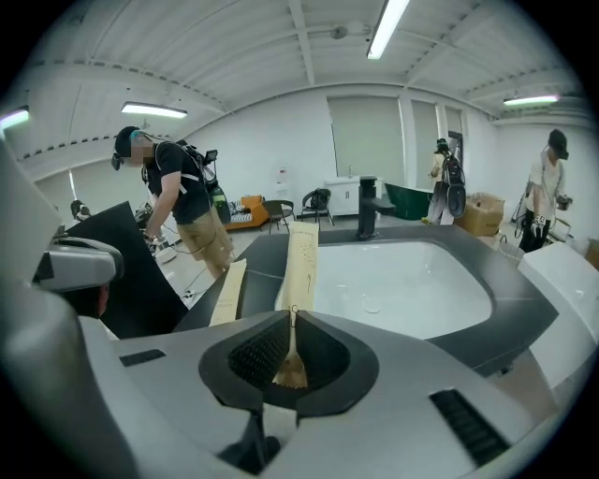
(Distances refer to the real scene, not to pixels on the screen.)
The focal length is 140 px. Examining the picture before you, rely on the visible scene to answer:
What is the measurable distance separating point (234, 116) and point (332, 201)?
285.5 centimetres

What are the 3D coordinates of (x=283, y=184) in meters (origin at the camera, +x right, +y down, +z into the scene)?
(-0.307, -1.117, 2.734)

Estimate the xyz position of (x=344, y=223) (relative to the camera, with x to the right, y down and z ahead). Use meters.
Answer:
(0.889, -0.326, 2.623)

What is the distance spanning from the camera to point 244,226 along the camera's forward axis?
3187 mm

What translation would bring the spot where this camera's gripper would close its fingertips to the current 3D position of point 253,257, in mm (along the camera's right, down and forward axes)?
(-131, 1, 312)

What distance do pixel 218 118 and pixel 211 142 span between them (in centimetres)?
58.5

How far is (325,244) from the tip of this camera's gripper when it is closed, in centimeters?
34.2

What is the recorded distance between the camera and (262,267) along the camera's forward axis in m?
0.369

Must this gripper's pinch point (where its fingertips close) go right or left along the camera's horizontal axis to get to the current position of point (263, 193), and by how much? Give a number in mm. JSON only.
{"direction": "left", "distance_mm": 785}

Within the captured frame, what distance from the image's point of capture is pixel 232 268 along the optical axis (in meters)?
0.351

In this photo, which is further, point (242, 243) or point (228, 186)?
point (228, 186)

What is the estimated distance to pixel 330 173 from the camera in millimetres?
2753

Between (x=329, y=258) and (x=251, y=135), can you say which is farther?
(x=251, y=135)

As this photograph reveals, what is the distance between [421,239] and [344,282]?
0.987 feet

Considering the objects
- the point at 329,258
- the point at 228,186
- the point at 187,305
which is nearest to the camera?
the point at 329,258

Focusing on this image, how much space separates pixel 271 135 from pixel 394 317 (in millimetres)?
3344

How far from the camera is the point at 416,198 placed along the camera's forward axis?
2.061 m

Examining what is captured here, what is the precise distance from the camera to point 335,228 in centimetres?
246.2

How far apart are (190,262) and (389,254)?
2829mm

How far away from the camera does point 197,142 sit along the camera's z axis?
264.3 cm

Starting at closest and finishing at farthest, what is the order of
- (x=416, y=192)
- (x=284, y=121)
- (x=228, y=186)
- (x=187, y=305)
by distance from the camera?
(x=187, y=305) < (x=416, y=192) < (x=284, y=121) < (x=228, y=186)

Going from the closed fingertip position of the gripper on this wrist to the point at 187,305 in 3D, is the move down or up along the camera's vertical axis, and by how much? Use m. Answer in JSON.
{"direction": "down", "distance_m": 0.677}

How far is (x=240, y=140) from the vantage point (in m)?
2.606

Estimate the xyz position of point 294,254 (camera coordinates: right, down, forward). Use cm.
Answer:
(-0.4, 1.5, 14.9)

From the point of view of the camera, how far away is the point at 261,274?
339 mm

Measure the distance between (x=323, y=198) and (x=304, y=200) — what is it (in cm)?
35.1

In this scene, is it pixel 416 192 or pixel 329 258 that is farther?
pixel 416 192
